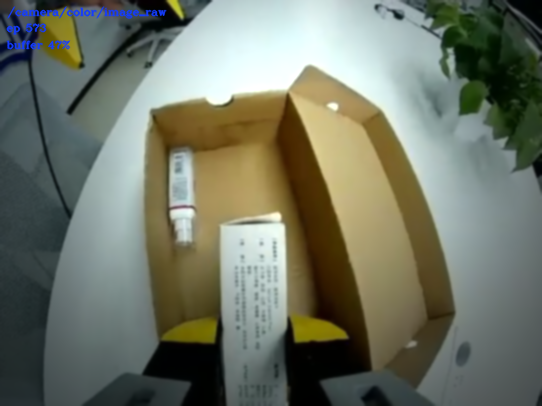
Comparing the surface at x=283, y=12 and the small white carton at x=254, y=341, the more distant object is the surface at x=283, y=12.
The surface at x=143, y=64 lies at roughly 148 cm from the camera.
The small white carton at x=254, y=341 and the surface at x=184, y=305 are 17 cm apart.
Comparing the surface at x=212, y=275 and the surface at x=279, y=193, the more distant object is the surface at x=279, y=193.
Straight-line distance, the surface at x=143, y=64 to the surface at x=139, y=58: 13 cm.
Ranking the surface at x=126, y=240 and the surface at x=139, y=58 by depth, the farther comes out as the surface at x=139, y=58.
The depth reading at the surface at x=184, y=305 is 23 cm.
